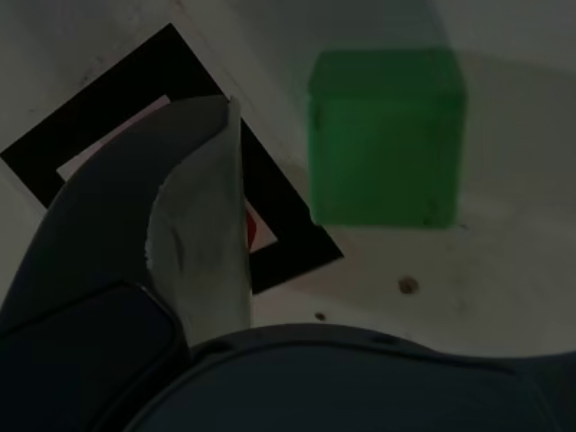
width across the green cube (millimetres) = 38
